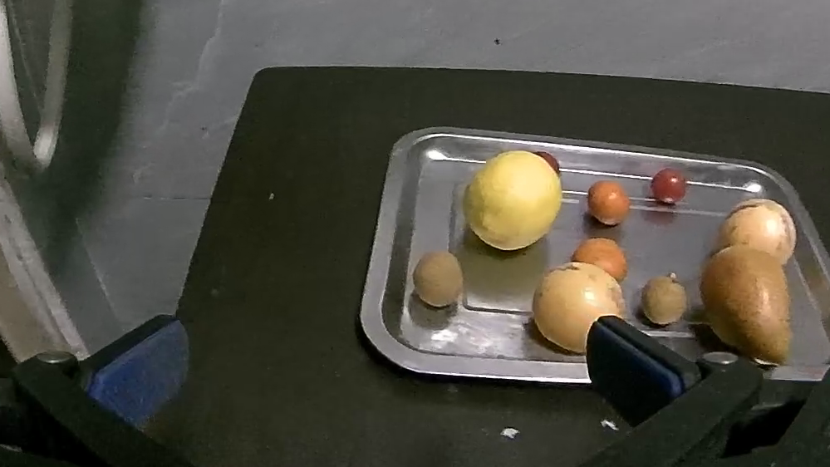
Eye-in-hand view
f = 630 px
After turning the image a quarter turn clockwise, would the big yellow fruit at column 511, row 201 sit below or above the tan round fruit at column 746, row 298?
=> Above
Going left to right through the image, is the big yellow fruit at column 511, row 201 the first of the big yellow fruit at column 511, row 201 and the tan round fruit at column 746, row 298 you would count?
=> Yes
